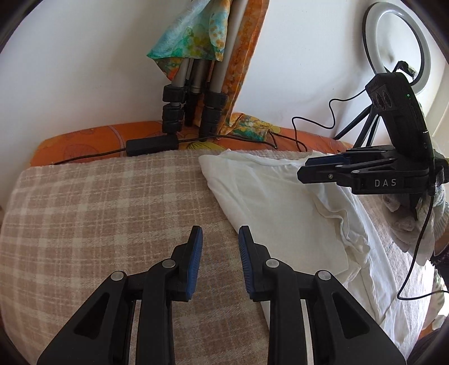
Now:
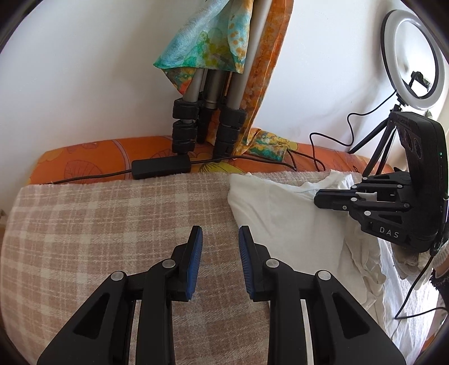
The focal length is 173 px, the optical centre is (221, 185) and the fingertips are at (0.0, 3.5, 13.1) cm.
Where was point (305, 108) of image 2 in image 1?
[286, 94]
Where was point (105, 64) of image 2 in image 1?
[103, 57]
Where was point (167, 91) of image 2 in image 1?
[157, 79]
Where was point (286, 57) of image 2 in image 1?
[266, 49]
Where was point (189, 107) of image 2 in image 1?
[176, 91]
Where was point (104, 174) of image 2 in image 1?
[101, 153]
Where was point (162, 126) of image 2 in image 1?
[153, 112]
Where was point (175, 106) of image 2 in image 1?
[165, 91]
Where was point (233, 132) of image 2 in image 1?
[216, 113]
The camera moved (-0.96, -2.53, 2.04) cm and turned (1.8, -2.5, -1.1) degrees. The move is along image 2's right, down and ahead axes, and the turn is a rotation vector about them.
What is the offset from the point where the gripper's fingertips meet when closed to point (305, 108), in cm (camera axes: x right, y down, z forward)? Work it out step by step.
Match in image 1: (286, 94)
Lens distortion: too large to triangulate
Estimated depth ~ 25.2 cm
Right of the camera ~ 14.7 cm
Down from the camera ~ -13.4 cm
Offset = (right, down, depth) - fingertips = (14.7, -13.4, 25.2) - (0.0, 3.5, 13.1) = (14.7, -16.9, 12.1) cm
Between the fingers? no
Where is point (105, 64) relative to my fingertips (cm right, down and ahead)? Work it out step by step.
Match in image 1: (103, 57)
Lens distortion: too large to triangulate
Estimated depth ~ 13.3 cm
Right of the camera ~ -14.0 cm
Down from the camera ~ -14.5 cm
Offset = (right, down, depth) - fingertips = (-14.0, -14.5, 13.3) - (0.0, 3.5, 13.1) = (-14.0, -18.0, 0.2) cm
Between the fingers? no
